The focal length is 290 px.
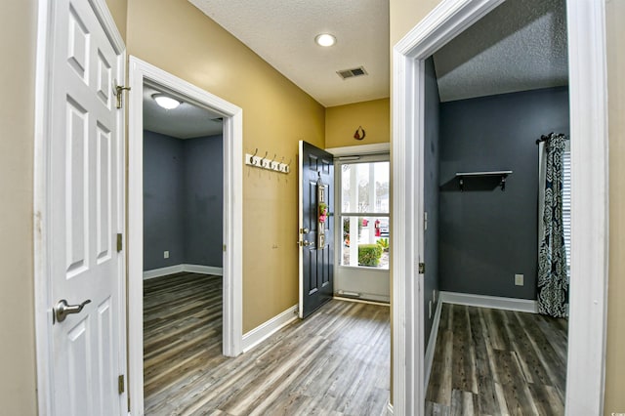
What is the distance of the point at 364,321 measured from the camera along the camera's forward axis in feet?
11.1

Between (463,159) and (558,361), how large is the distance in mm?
2513

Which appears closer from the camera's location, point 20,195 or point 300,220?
point 20,195

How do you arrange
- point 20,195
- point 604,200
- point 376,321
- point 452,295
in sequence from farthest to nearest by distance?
point 452,295 > point 376,321 > point 20,195 > point 604,200

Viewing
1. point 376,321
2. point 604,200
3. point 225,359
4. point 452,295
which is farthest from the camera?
point 452,295

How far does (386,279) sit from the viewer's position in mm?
4023

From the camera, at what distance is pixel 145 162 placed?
5363 mm

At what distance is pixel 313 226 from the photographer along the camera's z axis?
3.67m

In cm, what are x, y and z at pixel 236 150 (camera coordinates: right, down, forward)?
(-67, -51, 254)

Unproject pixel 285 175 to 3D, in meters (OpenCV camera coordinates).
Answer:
(-0.31, -0.38, 3.36)

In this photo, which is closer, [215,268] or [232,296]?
[232,296]

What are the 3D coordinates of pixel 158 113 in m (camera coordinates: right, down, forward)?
(-2.44, -1.49, 4.55)

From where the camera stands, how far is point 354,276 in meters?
4.25

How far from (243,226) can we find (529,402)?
2.52m

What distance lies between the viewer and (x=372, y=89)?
3676mm

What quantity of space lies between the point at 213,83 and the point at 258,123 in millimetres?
621

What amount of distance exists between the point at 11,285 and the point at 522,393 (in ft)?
9.47

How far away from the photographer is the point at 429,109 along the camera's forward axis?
2.35 m

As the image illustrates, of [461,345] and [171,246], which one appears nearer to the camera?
[461,345]

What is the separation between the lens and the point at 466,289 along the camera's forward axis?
3980 mm

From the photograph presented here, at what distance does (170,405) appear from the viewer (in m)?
1.90

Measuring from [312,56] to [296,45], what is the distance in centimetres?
25

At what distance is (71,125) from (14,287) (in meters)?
0.62
